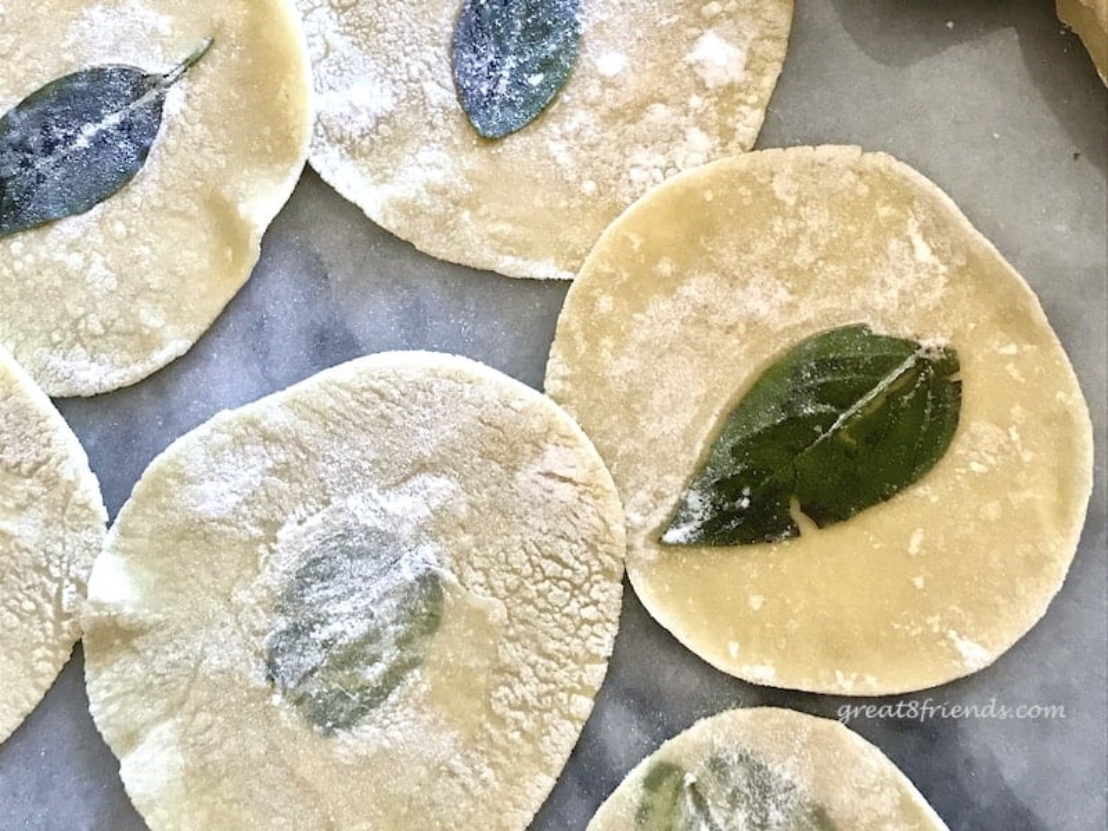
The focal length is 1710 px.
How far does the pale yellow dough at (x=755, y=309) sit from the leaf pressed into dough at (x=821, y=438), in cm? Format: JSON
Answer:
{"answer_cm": 2.3}
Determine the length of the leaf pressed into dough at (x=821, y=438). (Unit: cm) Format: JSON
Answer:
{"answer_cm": 5.4}
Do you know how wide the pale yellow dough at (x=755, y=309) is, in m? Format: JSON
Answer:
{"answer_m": 0.090}
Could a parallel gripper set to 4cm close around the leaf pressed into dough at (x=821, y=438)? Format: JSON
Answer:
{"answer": true}
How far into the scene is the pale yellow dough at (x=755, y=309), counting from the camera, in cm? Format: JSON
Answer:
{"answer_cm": 27.1}
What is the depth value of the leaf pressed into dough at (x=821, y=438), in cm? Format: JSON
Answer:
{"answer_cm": 26.7}
